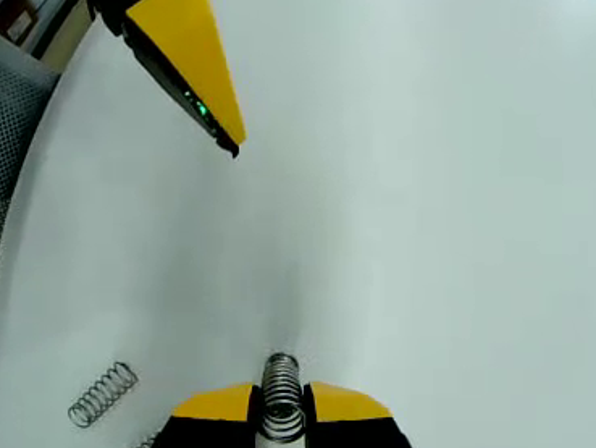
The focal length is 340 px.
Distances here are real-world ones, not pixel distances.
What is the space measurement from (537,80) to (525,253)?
14.6cm

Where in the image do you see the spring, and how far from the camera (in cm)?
[281, 395], 10.8 cm

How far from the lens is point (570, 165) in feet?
0.630

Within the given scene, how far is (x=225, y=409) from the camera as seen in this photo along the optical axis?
0.273ft

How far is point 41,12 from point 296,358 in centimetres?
167.3

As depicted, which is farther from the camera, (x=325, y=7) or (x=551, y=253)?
(x=325, y=7)

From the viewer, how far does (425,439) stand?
0.155 metres

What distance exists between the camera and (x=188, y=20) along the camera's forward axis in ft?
0.232

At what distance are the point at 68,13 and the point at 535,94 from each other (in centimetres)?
169.6

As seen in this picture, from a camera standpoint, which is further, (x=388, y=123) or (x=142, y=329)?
(x=388, y=123)

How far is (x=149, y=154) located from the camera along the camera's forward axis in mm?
185

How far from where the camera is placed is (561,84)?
208mm

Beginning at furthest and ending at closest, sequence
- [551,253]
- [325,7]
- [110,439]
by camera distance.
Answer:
[325,7] > [551,253] > [110,439]

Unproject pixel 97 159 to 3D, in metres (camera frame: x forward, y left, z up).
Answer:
(0.184, 0.125, 0.041)

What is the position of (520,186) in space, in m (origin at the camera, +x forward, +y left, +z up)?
(0.187, -0.145, 0.024)

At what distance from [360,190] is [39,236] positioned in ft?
0.661

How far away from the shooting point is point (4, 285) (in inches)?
6.48

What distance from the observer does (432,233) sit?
7.05 inches
